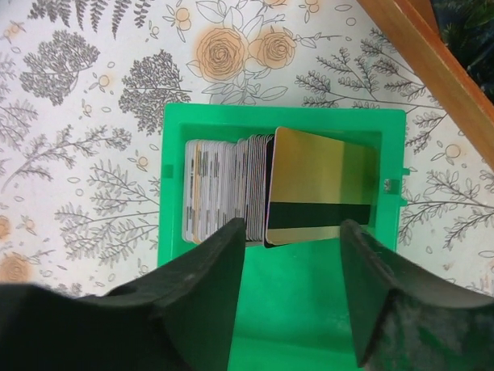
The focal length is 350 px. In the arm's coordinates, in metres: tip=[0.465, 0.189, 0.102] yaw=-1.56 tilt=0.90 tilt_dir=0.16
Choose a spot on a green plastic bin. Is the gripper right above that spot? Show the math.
Green plastic bin: at (291, 330)
Where the gripper would land: (302, 220)
Gap right in the image ≈ -0.021 m
Gap up in the image ≈ -0.086 m
Image right, in the arm's axes = (cos(yaw), sin(yaw)) = (cos(-1.56), sin(-1.56)) = (0.011, -1.000)
Image up, in the arm's axes = (-sin(yaw), cos(yaw)) = (1.000, 0.011)
Move = gap right × image right + gap up × image up = -0.021 × (0.011, -1.000) + (-0.086) × (1.000, 0.011) = (-0.086, 0.020) m
Goal = tip + move = (0.465, 0.189) + (-0.086, 0.020) = (0.379, 0.209) m
Length of the move = √((-0.086)² + 0.020²) = 0.088 m
Lined up (within 0.02 m)? 0.088 ≥ 0.02, so no
